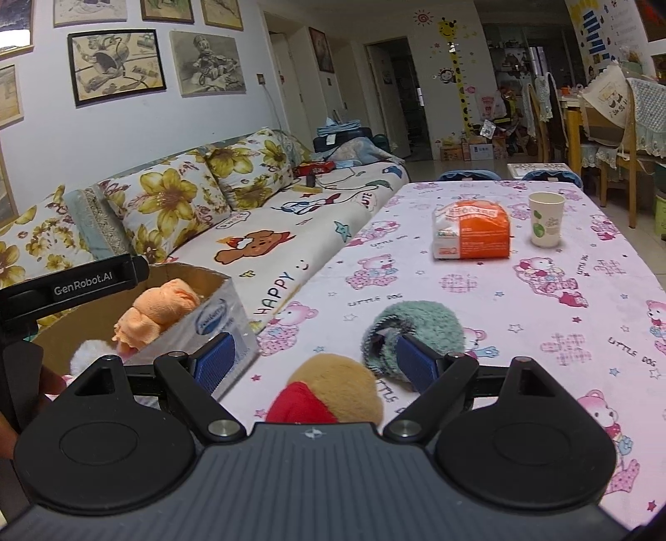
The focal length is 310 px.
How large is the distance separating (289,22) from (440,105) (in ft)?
6.705

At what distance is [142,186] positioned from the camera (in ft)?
2.972

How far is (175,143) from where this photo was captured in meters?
1.302

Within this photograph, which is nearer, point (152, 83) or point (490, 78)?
point (152, 83)

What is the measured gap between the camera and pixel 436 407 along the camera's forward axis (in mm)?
65

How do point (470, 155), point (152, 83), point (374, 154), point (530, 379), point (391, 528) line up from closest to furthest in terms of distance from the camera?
1. point (391, 528)
2. point (530, 379)
3. point (152, 83)
4. point (374, 154)
5. point (470, 155)

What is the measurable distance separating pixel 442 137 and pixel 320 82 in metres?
1.717

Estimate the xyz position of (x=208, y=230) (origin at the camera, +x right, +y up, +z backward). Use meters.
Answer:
(-0.416, 0.157, -1.120)

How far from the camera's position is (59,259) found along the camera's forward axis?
63.9 cm

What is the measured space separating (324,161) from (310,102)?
3.847ft

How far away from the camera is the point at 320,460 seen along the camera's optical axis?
47mm

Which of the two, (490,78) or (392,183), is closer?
(392,183)

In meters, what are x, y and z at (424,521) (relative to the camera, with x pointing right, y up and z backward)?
(0.016, -0.037, -0.032)

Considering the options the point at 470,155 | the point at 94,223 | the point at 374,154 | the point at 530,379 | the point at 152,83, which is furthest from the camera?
the point at 470,155

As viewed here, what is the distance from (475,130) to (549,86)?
6.411 feet

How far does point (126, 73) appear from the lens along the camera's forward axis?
98.1cm

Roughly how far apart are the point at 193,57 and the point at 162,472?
6.212ft

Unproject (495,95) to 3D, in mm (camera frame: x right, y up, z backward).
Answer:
(2130, 2088, -2764)

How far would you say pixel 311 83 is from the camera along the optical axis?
2.491 metres

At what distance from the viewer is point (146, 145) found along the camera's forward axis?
115.8 centimetres

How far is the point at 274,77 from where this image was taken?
1.960m

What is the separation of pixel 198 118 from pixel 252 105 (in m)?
0.495

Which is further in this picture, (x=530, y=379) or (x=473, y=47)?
(x=473, y=47)
